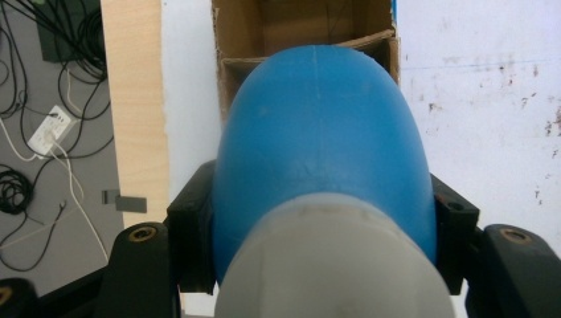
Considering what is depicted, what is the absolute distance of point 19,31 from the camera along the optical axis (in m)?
1.100

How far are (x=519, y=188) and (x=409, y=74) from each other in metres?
0.167

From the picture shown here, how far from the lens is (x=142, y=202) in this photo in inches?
15.16

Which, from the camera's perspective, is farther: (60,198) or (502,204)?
(60,198)

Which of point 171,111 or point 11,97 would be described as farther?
point 11,97

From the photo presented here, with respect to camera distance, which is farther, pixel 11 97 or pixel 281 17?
pixel 11 97

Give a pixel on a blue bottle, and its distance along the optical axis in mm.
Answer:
(322, 146), 71 mm

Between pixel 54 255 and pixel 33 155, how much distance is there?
42.5 cm

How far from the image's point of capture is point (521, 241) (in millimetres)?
67

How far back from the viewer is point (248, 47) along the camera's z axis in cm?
23.3

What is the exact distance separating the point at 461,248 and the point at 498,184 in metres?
0.292

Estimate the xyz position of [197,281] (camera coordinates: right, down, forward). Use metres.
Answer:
(-0.022, 0.033, 0.077)

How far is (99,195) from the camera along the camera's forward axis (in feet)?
3.729

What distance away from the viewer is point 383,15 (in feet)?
0.530

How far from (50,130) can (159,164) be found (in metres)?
1.069

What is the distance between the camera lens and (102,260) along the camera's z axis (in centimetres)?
117.7

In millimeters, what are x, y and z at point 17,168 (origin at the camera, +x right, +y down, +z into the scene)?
(-1082, 39, 1173)

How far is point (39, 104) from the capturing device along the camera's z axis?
112.3 centimetres
